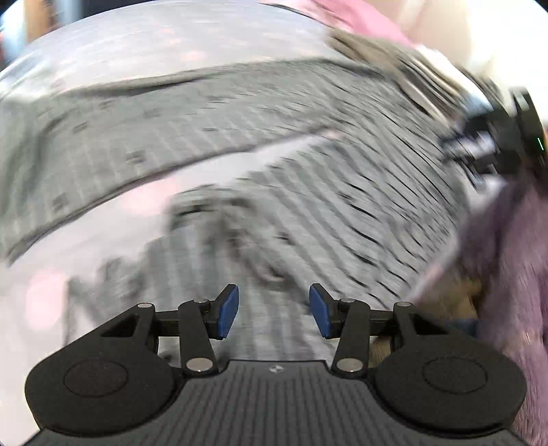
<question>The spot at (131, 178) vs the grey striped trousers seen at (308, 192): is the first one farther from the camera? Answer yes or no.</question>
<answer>no</answer>
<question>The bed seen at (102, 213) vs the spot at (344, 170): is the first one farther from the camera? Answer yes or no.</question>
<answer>no</answer>
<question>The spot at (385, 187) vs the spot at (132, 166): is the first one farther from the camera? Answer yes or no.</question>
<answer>yes</answer>
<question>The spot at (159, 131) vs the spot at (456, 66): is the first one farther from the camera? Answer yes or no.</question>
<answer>no</answer>
